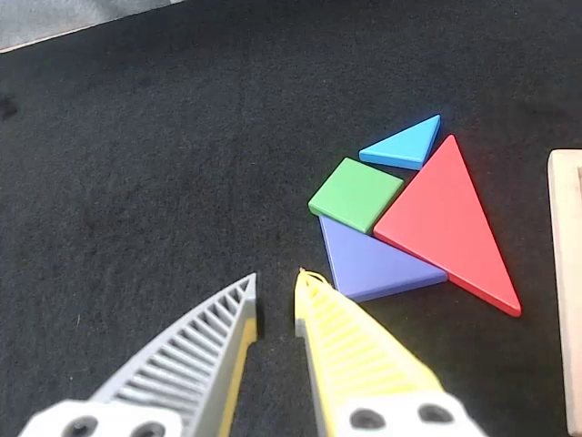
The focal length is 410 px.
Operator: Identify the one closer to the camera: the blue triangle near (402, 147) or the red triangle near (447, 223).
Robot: The red triangle.
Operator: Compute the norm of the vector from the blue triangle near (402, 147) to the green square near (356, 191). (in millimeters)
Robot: 38 mm.
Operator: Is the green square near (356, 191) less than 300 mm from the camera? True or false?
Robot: True.
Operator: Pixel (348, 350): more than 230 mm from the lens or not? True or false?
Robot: False.
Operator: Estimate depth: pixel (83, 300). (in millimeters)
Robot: 231 mm.
